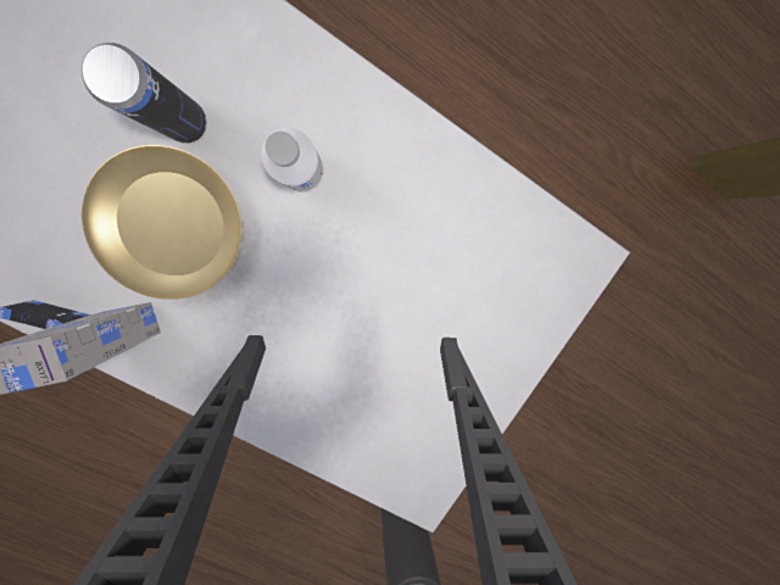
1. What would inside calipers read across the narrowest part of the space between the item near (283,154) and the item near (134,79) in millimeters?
around 94 millimeters
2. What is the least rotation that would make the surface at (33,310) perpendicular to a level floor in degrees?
around 2°
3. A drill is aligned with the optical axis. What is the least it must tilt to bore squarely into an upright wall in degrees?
around 79°
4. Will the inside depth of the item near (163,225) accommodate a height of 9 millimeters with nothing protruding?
yes
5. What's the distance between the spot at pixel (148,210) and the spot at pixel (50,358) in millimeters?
around 206 millimeters
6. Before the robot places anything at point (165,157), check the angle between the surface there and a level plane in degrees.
around 32°
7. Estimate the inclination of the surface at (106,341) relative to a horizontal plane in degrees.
around 90°
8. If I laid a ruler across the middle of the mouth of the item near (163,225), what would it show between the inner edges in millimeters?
around 182 millimeters
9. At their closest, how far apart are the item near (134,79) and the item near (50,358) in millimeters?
around 207 millimeters
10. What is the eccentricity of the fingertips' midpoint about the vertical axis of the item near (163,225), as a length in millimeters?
around 238 millimeters
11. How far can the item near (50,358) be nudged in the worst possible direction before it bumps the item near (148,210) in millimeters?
around 14 millimeters
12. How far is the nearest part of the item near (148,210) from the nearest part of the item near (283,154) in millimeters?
around 59 millimeters
